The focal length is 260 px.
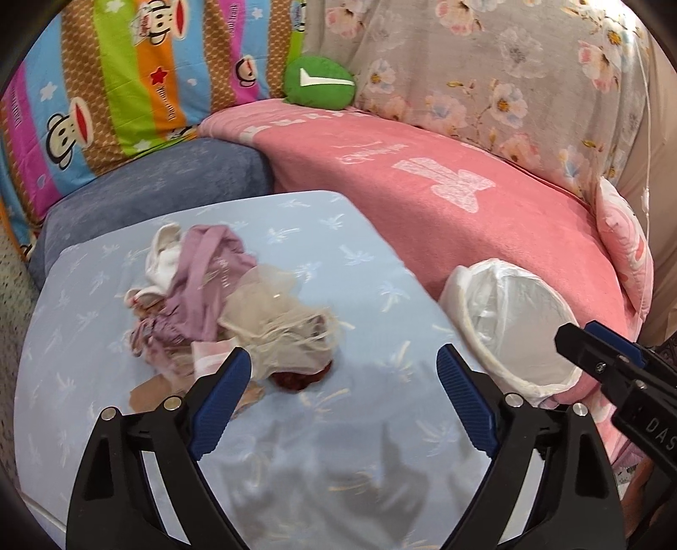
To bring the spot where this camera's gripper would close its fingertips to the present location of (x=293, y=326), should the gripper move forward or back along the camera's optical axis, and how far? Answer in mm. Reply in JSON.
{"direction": "forward", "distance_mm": 73}

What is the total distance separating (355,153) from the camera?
567 mm

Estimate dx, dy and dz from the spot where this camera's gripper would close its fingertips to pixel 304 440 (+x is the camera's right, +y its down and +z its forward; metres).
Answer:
(-0.035, 0.108, 0.063)

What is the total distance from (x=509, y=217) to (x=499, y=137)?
1.904ft

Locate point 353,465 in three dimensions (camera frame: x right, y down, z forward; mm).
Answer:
(8, 163, 181)

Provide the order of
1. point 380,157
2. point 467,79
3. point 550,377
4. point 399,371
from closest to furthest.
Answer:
point 399,371 → point 550,377 → point 380,157 → point 467,79

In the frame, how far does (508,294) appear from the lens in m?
0.413

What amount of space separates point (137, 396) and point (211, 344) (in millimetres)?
114

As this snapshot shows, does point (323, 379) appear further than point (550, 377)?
No

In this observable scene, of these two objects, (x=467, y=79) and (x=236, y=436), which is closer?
(x=236, y=436)

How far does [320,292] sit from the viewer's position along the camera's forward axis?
12.62 inches

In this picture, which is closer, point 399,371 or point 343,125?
point 399,371

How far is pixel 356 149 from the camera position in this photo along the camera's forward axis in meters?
0.592

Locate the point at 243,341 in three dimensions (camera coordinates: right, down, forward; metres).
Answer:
(-0.080, 0.051, 0.191)

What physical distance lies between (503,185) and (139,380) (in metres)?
0.871

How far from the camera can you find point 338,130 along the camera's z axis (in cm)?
72.5

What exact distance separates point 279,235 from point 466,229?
0.326m

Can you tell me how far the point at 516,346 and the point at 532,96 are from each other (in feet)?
2.874

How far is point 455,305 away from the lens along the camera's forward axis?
12.60 inches

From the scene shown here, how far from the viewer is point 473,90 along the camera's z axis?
0.724m

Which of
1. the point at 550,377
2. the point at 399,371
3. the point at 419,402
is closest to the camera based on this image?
the point at 419,402

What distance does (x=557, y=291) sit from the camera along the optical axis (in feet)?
1.157

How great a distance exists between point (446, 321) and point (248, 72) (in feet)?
3.727

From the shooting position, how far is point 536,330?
1.276 feet

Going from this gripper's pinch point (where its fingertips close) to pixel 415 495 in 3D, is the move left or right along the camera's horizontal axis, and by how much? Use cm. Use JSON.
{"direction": "right", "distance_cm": 6.2}

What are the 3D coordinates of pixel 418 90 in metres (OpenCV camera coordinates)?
(0.315, -0.794, 0.872)

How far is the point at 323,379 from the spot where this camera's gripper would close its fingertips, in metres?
0.128
